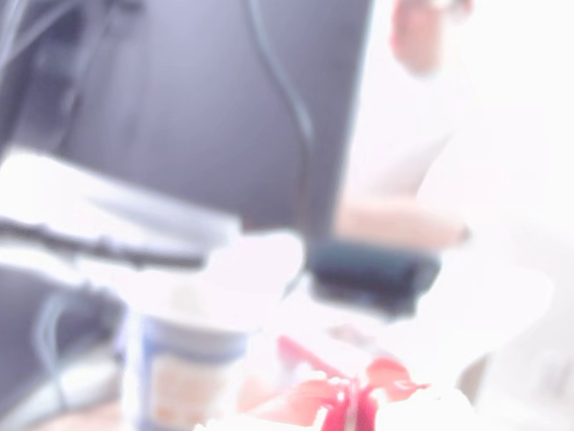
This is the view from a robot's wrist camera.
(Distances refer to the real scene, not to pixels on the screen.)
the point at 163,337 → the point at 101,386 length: 2.6 inches
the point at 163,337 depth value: 17.2 inches
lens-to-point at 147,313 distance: 17.2 inches
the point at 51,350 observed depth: 19.5 inches
